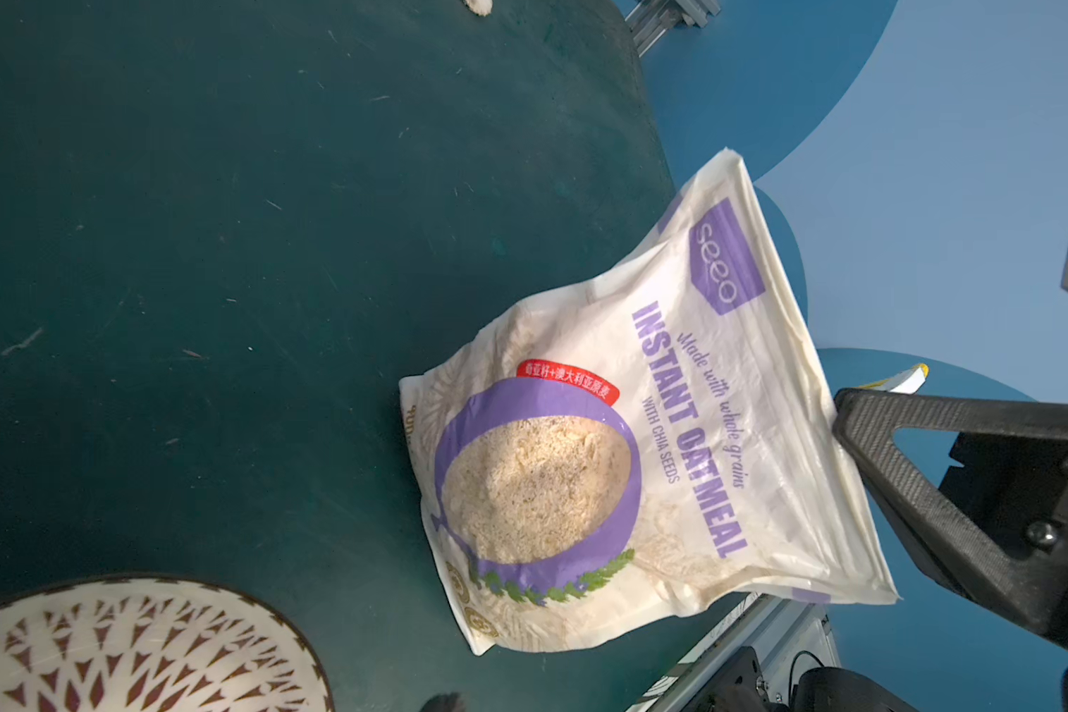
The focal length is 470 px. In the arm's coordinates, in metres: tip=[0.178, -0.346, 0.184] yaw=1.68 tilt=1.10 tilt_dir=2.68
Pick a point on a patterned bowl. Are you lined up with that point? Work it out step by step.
Patterned bowl: at (119, 696)
Spot straight below the gripper: (305, 657)
Offset right in the image ≈ -0.059 m
Offset up in the image ≈ -0.008 m
Image right, in the arm's axes = (cos(yaw), sin(yaw)) = (cos(1.68), sin(1.68)) = (-0.109, 0.994)
Image up, in the arm's axes = (-sin(yaw), cos(yaw)) = (-0.994, -0.109)
Move = offset right * image right + offset up * image up = -0.059 * (-0.109, 0.994) + (-0.008) * (-0.994, -0.109) = (0.014, -0.058) m
Target = tip + move = (0.178, -0.346) + (0.014, -0.058) = (0.192, -0.404) m
Length of the move = sqrt(0.014^2 + (-0.058)^2) = 0.060 m
Lined up (within 0.02 m)? 0.060 >= 0.02, so no
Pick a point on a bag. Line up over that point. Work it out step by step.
Bag: at (636, 473)
Spot straight below the gripper: (305, 657)
Offset right in the image ≈ 0.063 m
Offset up in the image ≈ 0.062 m
Image right, in the arm's axes = (cos(yaw), sin(yaw)) = (cos(1.68), sin(1.68)) = (-0.109, 0.994)
Image up, in the arm's axes = (-sin(yaw), cos(yaw)) = (-0.994, -0.109)
Move = offset right * image right + offset up * image up = 0.063 * (-0.109, 0.994) + 0.062 * (-0.994, -0.109) = (-0.068, 0.056) m
Target = tip + move = (0.178, -0.346) + (-0.068, 0.056) = (0.110, -0.290) m
Length of the move = sqrt((-0.068)^2 + 0.056^2) = 0.088 m
Already lined up (within 0.02 m)? 0.088 >= 0.02, so no
